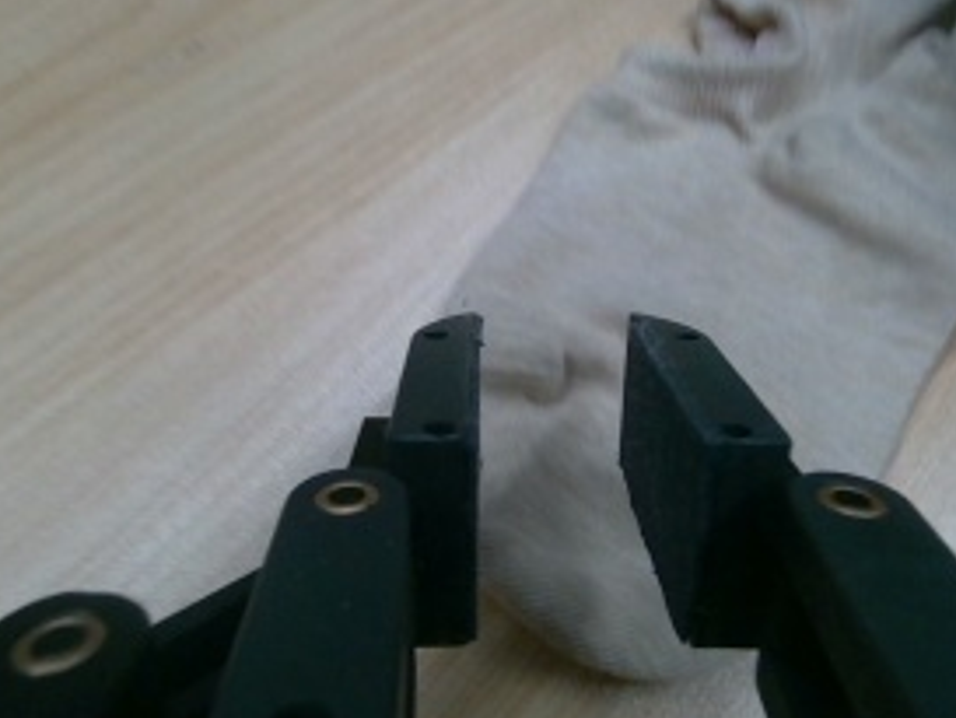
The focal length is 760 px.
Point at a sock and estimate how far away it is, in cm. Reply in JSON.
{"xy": [754, 204], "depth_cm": 15.6}
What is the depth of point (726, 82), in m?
0.161
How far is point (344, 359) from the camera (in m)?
0.138
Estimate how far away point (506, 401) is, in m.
0.124
